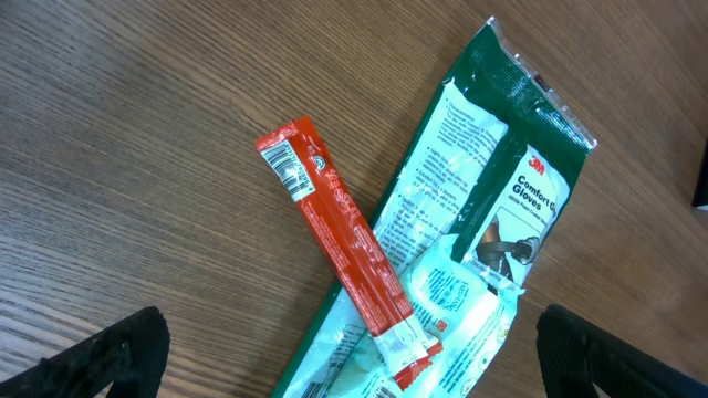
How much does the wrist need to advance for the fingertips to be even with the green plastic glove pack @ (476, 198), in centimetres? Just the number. 13.7
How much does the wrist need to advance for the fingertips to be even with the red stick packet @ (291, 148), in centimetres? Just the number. 11.3
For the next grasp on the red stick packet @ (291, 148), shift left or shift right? left
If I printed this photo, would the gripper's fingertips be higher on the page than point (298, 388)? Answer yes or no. Yes.
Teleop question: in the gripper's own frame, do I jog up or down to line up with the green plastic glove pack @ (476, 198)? down
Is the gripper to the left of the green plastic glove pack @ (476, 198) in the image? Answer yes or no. Yes.
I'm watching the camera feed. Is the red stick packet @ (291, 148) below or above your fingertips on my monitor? Above.
